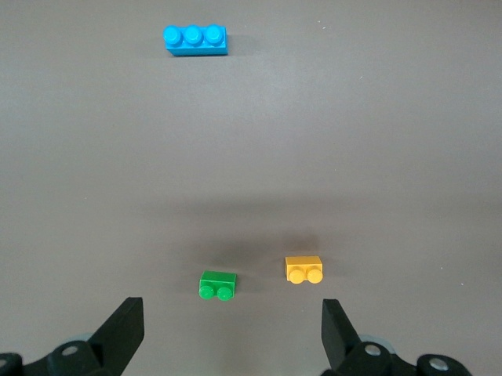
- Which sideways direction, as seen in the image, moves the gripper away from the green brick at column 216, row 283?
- Right.
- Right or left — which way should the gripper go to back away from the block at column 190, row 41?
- Right.
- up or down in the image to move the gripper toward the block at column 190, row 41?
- Up.
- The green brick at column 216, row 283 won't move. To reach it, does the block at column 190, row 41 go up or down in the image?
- Down.
